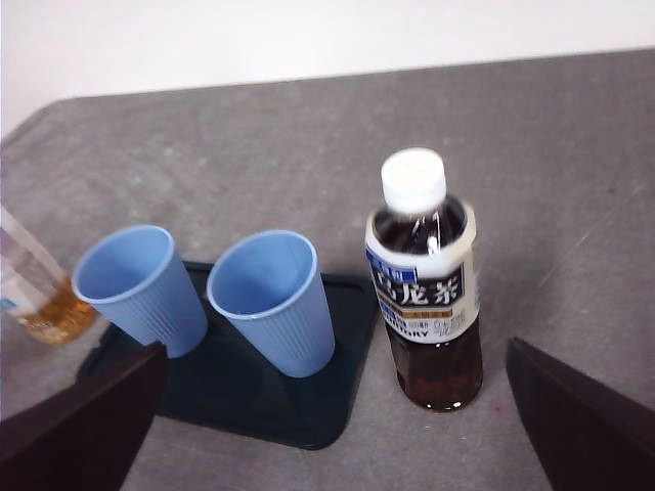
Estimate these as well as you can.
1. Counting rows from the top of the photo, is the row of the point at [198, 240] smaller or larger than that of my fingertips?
Smaller.
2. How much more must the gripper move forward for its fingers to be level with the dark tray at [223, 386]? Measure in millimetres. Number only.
221
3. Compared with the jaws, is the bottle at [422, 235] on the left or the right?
right
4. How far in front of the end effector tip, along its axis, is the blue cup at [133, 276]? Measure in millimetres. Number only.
275
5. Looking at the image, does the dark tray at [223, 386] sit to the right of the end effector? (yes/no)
No.
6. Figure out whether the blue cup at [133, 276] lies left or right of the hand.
left
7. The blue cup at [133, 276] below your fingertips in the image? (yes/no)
No.
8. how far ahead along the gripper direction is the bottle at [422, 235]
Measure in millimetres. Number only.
118
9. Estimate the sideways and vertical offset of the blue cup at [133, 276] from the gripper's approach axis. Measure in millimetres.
left by 182, then down by 106
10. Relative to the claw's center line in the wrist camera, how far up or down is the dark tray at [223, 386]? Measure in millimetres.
down by 185
